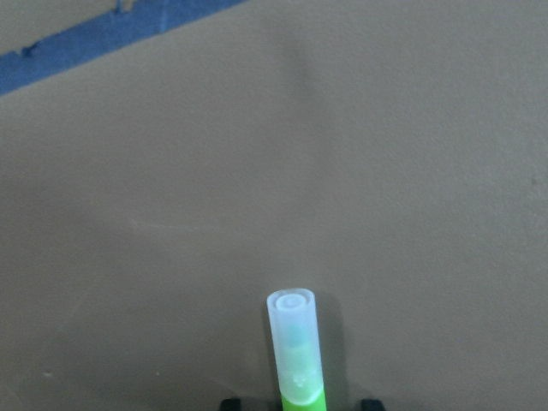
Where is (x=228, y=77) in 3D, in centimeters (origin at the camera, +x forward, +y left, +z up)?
(12.0, 1.4, 3.9)

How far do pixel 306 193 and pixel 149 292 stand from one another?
0.07m

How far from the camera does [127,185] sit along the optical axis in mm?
129

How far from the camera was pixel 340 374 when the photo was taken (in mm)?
151

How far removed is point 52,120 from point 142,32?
0.04 m

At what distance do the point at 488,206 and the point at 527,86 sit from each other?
0.128 ft

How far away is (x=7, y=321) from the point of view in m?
0.14

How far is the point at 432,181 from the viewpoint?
0.426 ft

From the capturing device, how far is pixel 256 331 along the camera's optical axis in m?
0.14

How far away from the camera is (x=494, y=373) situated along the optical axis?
15.2 cm

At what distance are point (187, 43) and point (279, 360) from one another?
0.11 m

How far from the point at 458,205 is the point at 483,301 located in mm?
39

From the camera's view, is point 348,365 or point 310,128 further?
point 348,365

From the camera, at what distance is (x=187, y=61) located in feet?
0.39

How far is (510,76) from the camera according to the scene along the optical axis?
121 millimetres

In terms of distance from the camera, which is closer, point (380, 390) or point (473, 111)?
point (473, 111)

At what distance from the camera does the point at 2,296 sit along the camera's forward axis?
0.459 feet

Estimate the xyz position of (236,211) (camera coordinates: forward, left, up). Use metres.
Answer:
(0.132, 0.012, -0.001)

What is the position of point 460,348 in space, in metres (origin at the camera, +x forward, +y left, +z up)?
(0.148, -0.069, -0.052)
